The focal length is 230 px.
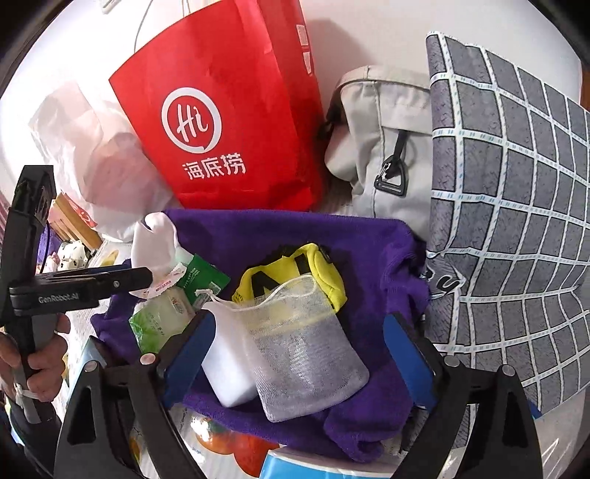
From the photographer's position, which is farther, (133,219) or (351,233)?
(133,219)

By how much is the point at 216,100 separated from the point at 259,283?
18.6 cm

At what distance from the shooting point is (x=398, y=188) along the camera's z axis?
0.639 ft

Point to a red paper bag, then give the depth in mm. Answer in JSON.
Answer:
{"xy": [221, 122], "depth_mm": 195}

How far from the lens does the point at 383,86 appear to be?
0.490 ft

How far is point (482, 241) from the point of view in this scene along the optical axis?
12.9cm

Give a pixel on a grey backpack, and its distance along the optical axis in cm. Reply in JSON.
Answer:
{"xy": [383, 140], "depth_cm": 18.6}

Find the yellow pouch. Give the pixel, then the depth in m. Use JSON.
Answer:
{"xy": [295, 268], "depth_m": 0.212}

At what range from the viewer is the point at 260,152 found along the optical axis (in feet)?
0.714

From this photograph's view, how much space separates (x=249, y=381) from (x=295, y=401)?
0.113 ft

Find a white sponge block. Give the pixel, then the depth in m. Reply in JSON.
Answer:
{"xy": [229, 364], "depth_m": 0.139}

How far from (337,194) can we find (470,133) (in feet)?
0.687

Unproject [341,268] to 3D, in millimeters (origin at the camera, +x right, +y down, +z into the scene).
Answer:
(42, 19, 227)

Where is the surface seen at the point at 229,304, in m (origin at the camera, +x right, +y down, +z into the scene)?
(-0.058, 0.045, 0.179)

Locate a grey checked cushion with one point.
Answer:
(516, 220)

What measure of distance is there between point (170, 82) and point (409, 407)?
0.352m

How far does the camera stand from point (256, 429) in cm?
12.0

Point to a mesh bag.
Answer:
[305,353]

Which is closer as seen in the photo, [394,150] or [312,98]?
[394,150]

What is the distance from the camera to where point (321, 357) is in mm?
159

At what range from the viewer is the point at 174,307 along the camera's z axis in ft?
0.620

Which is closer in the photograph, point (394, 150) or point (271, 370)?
point (271, 370)

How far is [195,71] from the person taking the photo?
14.9cm
